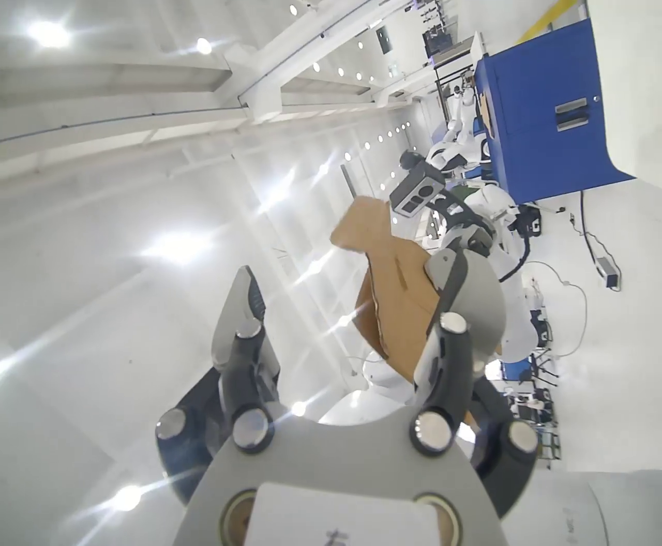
Input: Say how much deeper the point at (208, 453) sits than the point at (440, 527). Report lengths in cm. Tell me briefly.
Output: Around 2.1 cm, I think.
Input: Say how much deeper the point at (295, 209) sits than the point at (452, 505). Report lengths in cm. Tell me briefly.
Output: Around 474.2 cm, I think.
Input: Say how much deeper the point at (232, 186) sits than the point at (466, 334). Report lengths in cm. Tell me briefly.
Output: Around 401.3 cm, I think.
Input: What's the camera depth reading for the point at (259, 18)? Report lengths in cm. Tell me briefly.
Output: Estimated at 389.4 cm.
Input: Could you tell me how far apart the point at (466, 334) and the point at (452, 505) really are? Report lengths in cm. Tell me briefly.
Output: approx 4.6 cm
